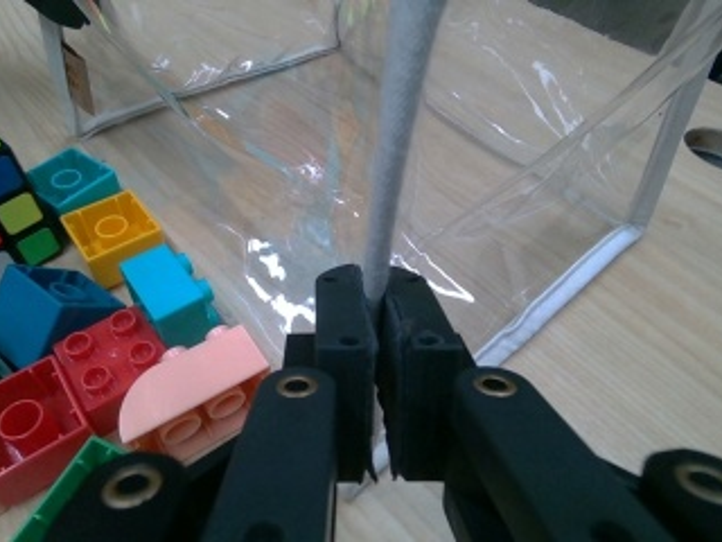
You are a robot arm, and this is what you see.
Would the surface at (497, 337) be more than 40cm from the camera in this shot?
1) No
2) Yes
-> 1
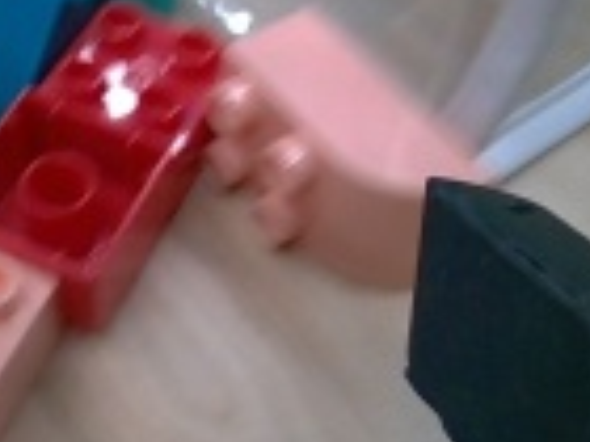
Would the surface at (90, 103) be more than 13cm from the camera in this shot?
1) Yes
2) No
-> 1
